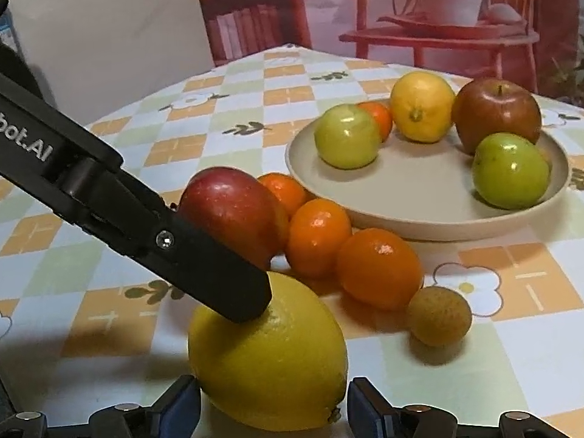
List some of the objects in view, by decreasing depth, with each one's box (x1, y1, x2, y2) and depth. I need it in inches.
1. orange tangerine: [358, 101, 393, 141]; 12.8 in
2. yellow fruit: [390, 71, 455, 143]; 11.7 in
3. green apple: [314, 104, 382, 170]; 11.6 in
4. beige plate: [286, 123, 570, 242]; 11.1 in
5. red apple: [452, 78, 542, 156]; 10.6 in
6. orange tangerine: [258, 173, 307, 218]; 9.9 in
7. green apple: [472, 132, 551, 210]; 9.1 in
8. orange tangerine: [286, 199, 352, 279]; 8.8 in
9. red apple: [177, 166, 289, 270]; 7.9 in
10. orange tangerine: [336, 228, 424, 312]; 7.8 in
11. yellow fruit: [406, 286, 473, 347]; 7.1 in
12. yellow fruit: [188, 272, 348, 432]; 5.2 in

